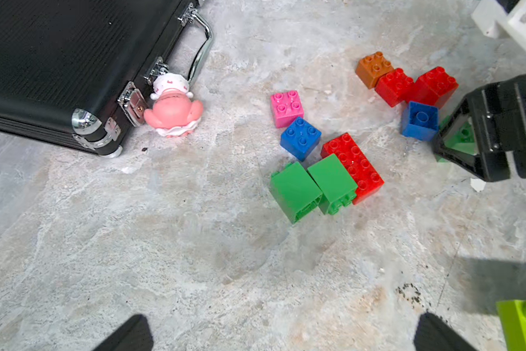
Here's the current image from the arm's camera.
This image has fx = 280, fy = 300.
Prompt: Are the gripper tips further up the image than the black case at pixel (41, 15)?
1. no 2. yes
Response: 1.

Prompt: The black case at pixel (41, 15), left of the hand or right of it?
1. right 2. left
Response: 2.

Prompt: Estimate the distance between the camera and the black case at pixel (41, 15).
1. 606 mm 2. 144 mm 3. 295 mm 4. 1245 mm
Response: 3.

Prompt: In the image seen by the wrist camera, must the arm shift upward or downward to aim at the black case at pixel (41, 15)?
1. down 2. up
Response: 2.

